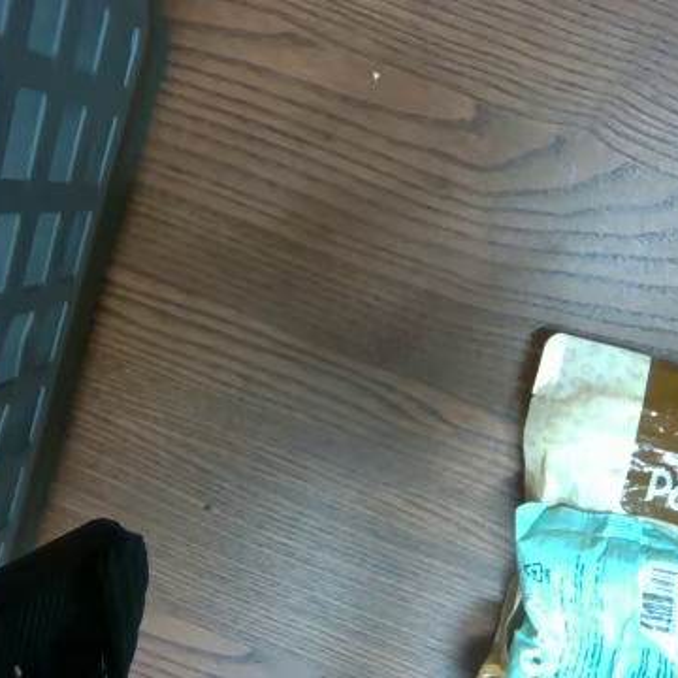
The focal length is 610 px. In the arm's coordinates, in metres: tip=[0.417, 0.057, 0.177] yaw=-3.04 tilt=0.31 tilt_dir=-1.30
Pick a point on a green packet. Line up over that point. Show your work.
Green packet: at (618, 577)
Going straight down, the gripper lands at: (450, 354)
Offset right in the picture ≈ 0.068 m
Offset up in the picture ≈ -0.077 m
Picture right, in the arm's axes = (cos(yaw), sin(yaw)) = (cos(-3.04), sin(-3.04)) = (-0.995, -0.101)
Picture up, in the arm's axes = (-sin(yaw), cos(yaw)) = (0.101, -0.995)
Move = offset right × picture right + offset up × picture up = 0.068 × (-0.995, -0.101) + (-0.077) × (0.101, -0.995) = (-0.075, 0.070) m
Target = tip + move = (0.417, 0.057) + (-0.075, 0.070) = (0.342, 0.127) m
Length of the move = √((-0.075)² + 0.070²) = 0.103 m
Lined up before moving (within 0.02 m)? 0.103 ≥ 0.02, so no
